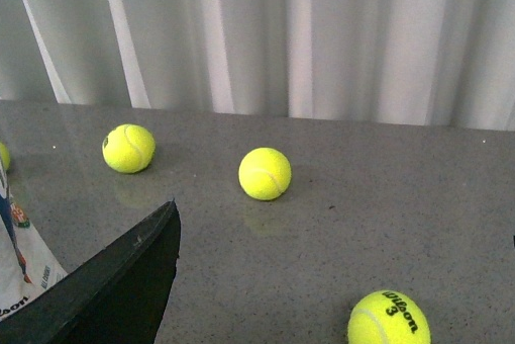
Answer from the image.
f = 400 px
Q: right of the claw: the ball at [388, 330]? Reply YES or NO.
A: YES
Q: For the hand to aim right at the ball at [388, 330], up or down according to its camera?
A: Down
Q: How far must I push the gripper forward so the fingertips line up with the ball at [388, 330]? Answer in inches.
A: 4.5 inches
